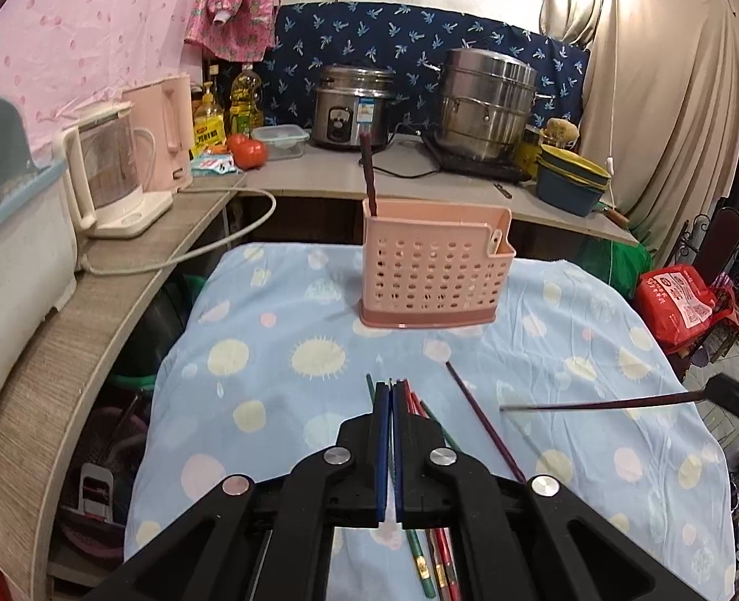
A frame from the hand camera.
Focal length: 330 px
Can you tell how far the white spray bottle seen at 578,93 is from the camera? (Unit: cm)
I can't spot any white spray bottle.
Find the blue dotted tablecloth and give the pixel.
284,387
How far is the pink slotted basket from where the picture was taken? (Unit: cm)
37.2 cm
